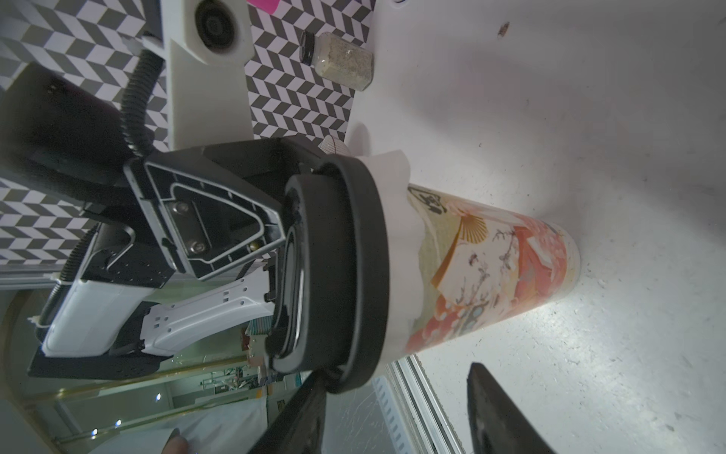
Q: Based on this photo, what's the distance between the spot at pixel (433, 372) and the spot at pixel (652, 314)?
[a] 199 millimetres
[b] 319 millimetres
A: [a]
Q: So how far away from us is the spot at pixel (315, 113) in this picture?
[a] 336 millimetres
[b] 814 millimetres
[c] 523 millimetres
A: [c]
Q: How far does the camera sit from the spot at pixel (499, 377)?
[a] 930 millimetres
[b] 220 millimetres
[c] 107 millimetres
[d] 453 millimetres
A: [b]
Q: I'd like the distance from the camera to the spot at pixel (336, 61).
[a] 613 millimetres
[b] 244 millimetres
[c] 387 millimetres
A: [c]
